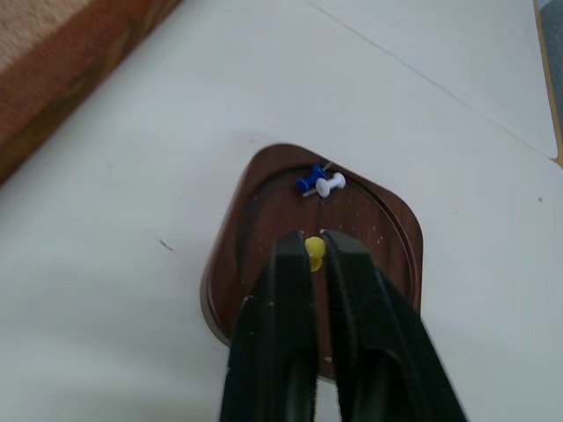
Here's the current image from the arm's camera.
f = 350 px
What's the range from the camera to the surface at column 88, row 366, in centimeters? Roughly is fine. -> Around 10 cm.
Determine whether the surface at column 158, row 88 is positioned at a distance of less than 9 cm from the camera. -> Nope.
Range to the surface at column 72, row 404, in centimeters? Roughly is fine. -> Around 10 cm.
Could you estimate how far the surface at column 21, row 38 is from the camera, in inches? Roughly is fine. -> Around 5 in.
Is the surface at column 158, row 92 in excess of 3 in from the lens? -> Yep.
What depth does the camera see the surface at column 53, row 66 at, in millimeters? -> Around 125 mm.
